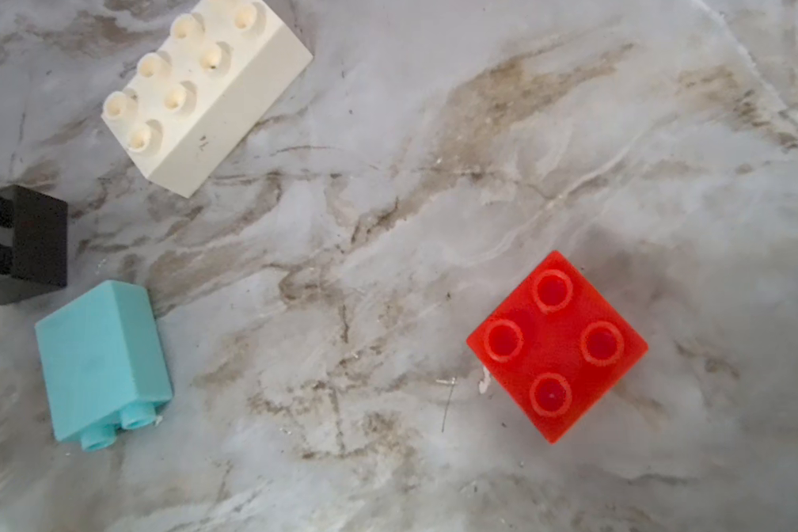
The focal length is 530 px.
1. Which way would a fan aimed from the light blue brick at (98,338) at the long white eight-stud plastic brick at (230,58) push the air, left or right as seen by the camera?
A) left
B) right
B
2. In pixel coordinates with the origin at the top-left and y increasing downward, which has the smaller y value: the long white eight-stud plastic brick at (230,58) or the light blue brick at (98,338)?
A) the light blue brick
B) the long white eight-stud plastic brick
B
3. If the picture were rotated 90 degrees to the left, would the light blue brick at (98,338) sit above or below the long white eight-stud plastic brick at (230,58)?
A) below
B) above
A
